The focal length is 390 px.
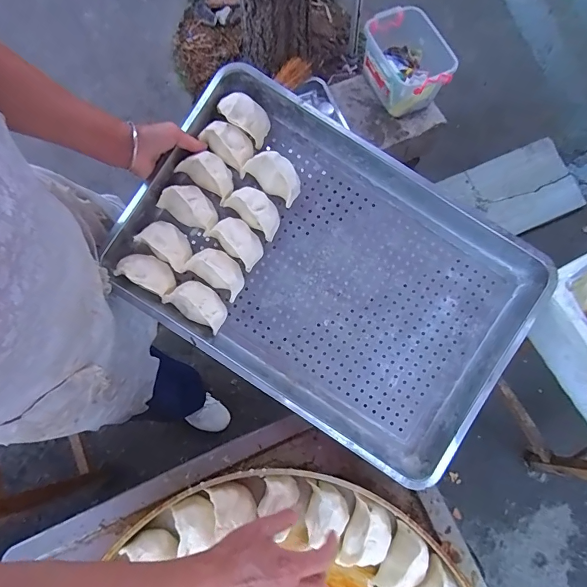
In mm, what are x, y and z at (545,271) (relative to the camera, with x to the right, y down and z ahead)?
(367, -32, 567)

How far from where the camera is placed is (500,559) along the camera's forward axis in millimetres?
1104

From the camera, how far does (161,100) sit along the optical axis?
4.604 feet

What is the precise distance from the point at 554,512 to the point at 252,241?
1.21 m

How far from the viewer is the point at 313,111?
580 mm

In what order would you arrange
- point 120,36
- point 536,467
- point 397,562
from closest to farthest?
1. point 397,562
2. point 536,467
3. point 120,36

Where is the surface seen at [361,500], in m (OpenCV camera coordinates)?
(0.090, 0.272, 0.512)

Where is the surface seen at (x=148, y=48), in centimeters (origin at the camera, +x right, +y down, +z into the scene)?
(-52.8, -89.0, 141.2)

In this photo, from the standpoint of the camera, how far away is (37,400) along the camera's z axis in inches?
18.11

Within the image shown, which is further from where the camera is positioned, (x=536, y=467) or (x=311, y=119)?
(x=536, y=467)

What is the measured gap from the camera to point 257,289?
0.62 metres

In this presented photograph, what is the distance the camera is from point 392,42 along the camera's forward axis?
4.270 ft

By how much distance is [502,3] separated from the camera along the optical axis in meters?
1.58

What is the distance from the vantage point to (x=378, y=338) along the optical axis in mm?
612

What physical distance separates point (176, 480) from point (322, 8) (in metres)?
1.66

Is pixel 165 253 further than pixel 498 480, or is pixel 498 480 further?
pixel 498 480

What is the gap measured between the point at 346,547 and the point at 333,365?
0.791 ft

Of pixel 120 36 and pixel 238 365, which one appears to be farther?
pixel 120 36

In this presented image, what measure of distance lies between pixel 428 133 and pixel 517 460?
3.468 ft

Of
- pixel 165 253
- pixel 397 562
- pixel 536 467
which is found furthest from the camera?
pixel 536 467

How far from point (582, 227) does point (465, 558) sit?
4.297ft

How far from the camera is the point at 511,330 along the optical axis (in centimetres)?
58.0

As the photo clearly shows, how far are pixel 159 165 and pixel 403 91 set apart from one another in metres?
0.86
